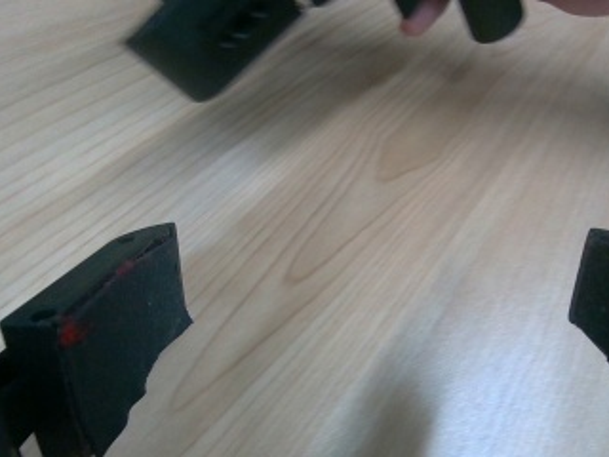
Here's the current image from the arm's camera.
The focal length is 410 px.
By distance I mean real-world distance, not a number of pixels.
Query: how far pixel (18, 143) from pixel (120, 73)
Result: The Euclidean distance from pixel (18, 143) to pixel (120, 73) measures 51 millimetres.
Query: Out of pixel (18, 143) and pixel (84, 48), which is closer in?
Result: Of pixel (18, 143) and pixel (84, 48), the one in front from the camera's view is pixel (18, 143).
Query: What distance is there between pixel (82, 107) and pixel (254, 183)?
Result: The distance separating pixel (82, 107) and pixel (254, 183) is roughly 76 millimetres.
Query: Depth to pixel (503, 204), please.
Result: The estimated depth of pixel (503, 204) from the camera is 168 millimetres.
Query: Find the depth of pixel (244, 416).
Result: As far as I can tell, pixel (244, 416) is 114 millimetres from the camera.
Query: Which is farther out, pixel (254, 183) or pixel (120, 73)?
Result: Of pixel (254, 183) and pixel (120, 73), the camera is farther from pixel (120, 73).
Query: How far off is pixel (82, 107) from whoever took this picture?
Result: As far as I can tell, pixel (82, 107) is 170 millimetres from the camera.
